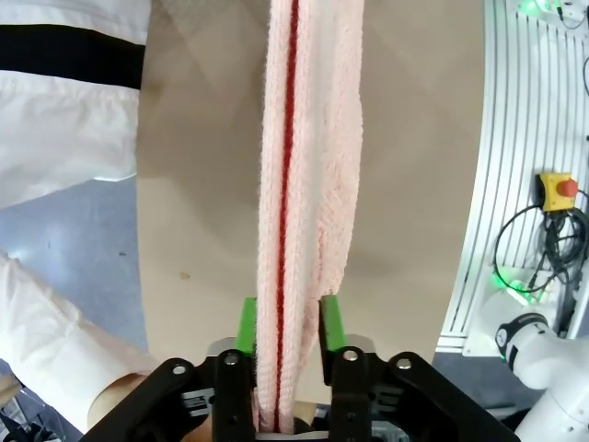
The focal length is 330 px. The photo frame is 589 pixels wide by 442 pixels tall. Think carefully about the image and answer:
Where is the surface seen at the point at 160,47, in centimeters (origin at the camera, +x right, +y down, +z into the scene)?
(-24.0, -32.3, 51.0)

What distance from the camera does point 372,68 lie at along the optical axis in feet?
1.574

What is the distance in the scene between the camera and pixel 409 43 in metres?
0.461

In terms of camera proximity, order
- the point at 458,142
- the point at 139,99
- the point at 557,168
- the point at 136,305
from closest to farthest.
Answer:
the point at 458,142
the point at 139,99
the point at 557,168
the point at 136,305

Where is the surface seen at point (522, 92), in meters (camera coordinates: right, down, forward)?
(0.497, -0.290, 0.563)

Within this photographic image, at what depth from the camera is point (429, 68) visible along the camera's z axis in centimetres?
46.7

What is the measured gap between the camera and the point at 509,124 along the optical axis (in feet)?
1.926

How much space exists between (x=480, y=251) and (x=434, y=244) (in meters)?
0.216

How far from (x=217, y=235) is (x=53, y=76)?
0.378 m

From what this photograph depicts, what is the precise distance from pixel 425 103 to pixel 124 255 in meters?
1.636

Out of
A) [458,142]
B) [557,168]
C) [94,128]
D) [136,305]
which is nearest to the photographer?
[94,128]

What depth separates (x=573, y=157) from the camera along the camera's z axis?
575 mm

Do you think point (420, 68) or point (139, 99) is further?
point (139, 99)

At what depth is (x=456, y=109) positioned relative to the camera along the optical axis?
18.80 inches

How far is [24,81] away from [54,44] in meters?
0.071

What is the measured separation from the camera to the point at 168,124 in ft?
1.780

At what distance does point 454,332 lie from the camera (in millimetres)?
717

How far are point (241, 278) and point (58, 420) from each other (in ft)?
9.985

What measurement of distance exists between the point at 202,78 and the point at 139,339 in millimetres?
1719

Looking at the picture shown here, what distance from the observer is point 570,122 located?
55.7 cm

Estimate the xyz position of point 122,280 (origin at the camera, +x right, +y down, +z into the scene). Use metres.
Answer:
(-0.945, 0.300, 1.668)

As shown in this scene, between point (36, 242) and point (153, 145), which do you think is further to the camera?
point (36, 242)

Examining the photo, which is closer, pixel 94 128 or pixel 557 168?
pixel 94 128
